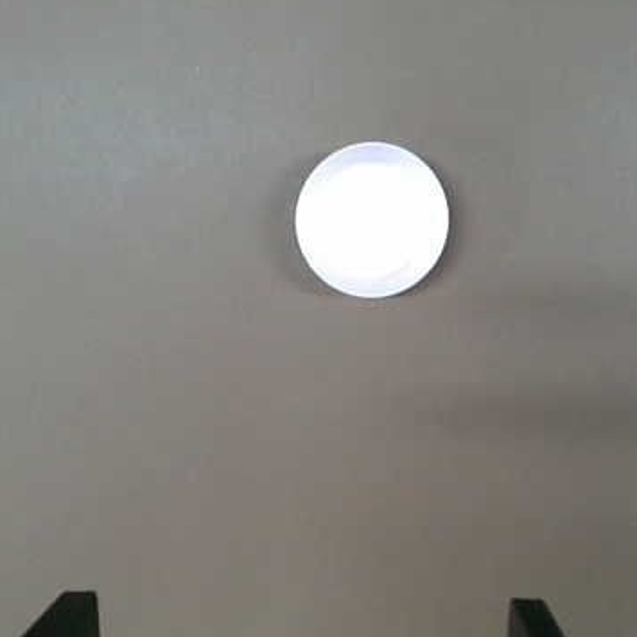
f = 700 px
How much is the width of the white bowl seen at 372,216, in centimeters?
I'd say 12.4 centimeters.
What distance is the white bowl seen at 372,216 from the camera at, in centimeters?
Roughly 58.5 centimeters.
